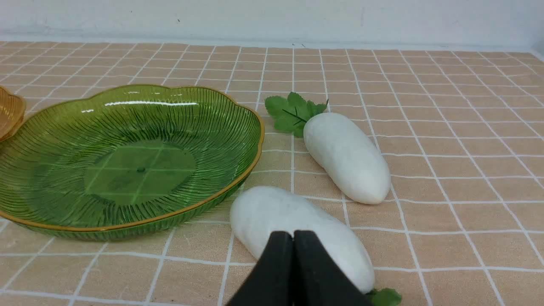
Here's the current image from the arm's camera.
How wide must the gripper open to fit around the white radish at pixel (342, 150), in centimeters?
Roughly 5.2 cm.
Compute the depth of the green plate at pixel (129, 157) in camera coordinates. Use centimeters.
41.5 cm, roughly.
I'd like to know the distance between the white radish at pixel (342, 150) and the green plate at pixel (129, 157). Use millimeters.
Roughly 228 mm in a straight line.
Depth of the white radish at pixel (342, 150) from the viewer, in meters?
The depth is 0.356 m.
